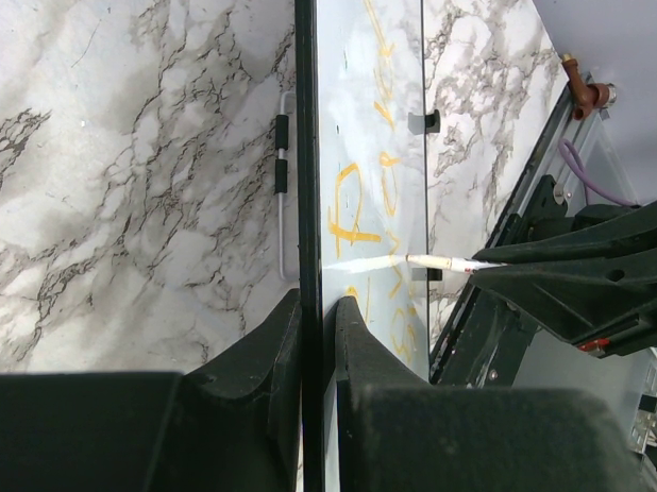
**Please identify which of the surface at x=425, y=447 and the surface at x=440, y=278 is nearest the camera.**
surface at x=425, y=447

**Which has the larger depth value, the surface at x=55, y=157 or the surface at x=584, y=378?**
surface at x=584, y=378

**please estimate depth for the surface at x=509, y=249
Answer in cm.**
27.2

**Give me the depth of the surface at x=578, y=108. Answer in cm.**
61.7

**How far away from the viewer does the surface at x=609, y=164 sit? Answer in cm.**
69.0

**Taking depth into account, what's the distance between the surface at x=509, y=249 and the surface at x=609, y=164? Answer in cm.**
56.6

